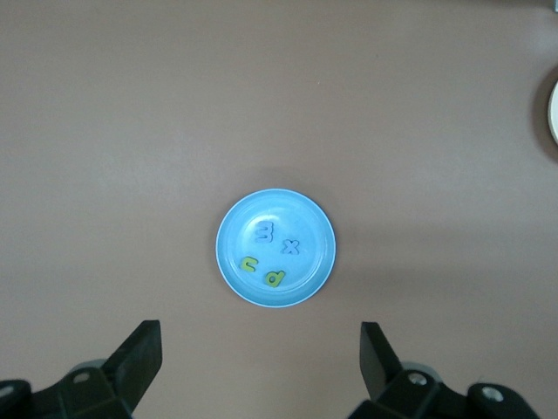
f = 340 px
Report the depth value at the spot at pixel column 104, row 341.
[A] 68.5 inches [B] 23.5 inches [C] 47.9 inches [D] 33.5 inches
B
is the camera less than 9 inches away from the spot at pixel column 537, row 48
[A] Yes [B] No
B
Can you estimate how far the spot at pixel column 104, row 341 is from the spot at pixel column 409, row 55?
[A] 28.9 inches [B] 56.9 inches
A
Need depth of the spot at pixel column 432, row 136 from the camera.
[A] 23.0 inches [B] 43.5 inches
A
